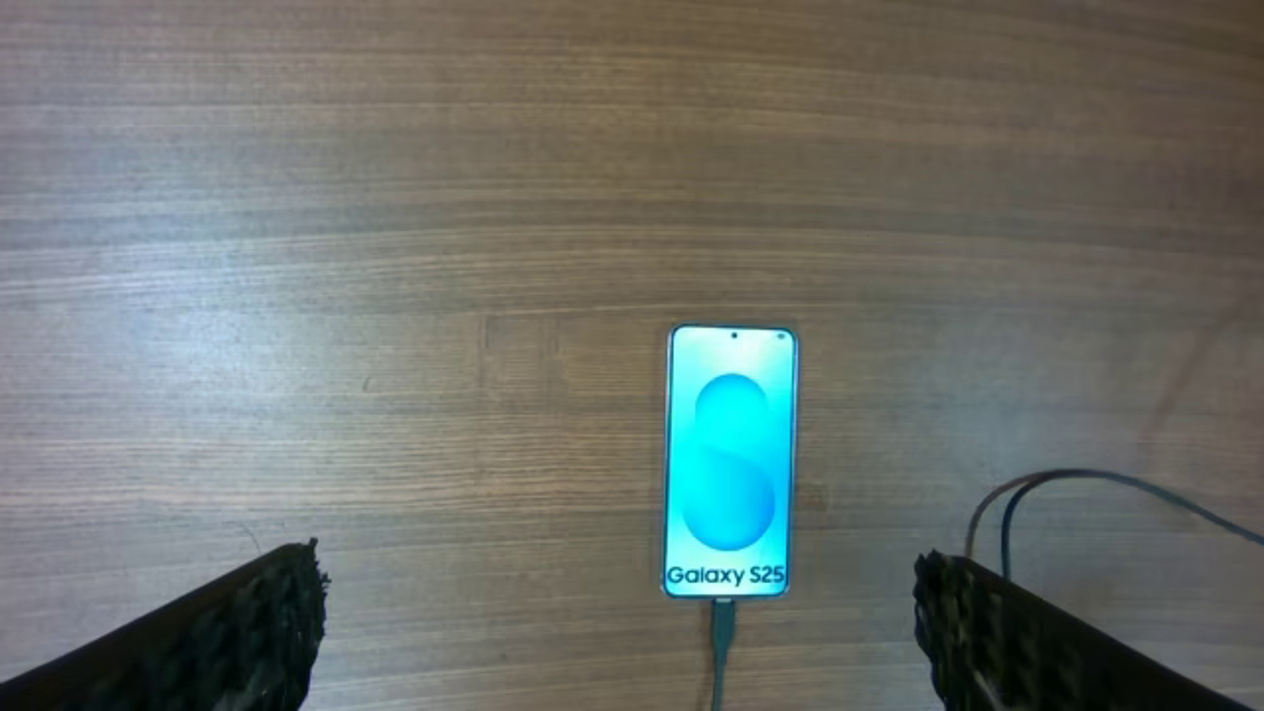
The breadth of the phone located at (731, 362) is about 7 cm.
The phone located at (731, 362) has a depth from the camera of 35 cm.
